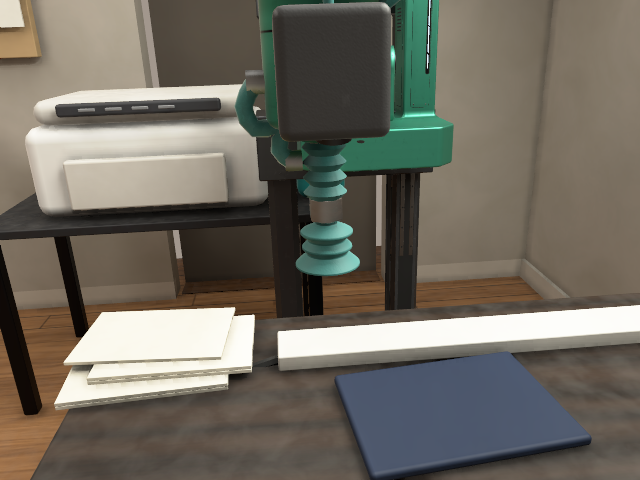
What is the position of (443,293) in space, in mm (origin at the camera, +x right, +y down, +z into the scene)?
(630, 273, 2707)

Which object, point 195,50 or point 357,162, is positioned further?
point 195,50

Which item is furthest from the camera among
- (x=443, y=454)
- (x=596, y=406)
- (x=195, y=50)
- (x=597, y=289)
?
(x=195, y=50)

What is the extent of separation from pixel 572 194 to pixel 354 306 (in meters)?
1.113

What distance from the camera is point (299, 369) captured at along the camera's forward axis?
0.814 metres

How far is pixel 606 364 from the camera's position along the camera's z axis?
806mm

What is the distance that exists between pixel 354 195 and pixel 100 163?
1466 millimetres

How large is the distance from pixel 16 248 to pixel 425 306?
2.008 meters

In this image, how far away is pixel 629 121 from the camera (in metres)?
1.932

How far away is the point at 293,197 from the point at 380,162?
1.217 ft

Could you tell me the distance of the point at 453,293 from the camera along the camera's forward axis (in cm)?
270.4

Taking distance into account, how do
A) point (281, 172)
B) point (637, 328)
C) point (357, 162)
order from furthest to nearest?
point (281, 172)
point (357, 162)
point (637, 328)

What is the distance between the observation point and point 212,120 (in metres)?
1.710

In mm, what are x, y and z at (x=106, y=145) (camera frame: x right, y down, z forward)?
(-673, -298, 1673)

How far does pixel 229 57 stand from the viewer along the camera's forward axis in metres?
2.542

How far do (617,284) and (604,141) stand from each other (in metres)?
0.562

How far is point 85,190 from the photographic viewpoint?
1677 mm

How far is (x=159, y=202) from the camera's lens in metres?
1.710

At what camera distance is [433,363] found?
2.617ft

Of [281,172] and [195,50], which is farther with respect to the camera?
[195,50]

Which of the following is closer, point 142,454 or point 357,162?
point 142,454

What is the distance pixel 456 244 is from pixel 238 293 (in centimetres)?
117.0

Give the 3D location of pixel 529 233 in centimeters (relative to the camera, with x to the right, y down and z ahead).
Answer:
(109.2, -3.4, 276.9)
